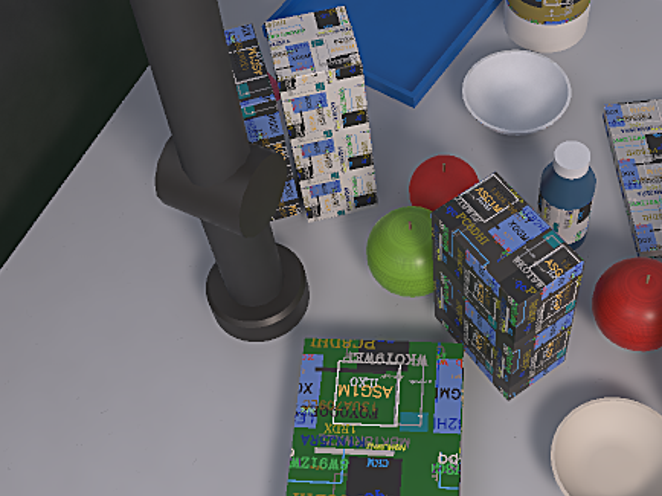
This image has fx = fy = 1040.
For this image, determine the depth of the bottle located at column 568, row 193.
0.868 m
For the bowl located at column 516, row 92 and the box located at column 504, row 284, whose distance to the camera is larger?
the bowl
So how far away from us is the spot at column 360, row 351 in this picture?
0.875 m
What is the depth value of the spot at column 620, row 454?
0.831 m
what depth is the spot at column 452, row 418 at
0.834 m
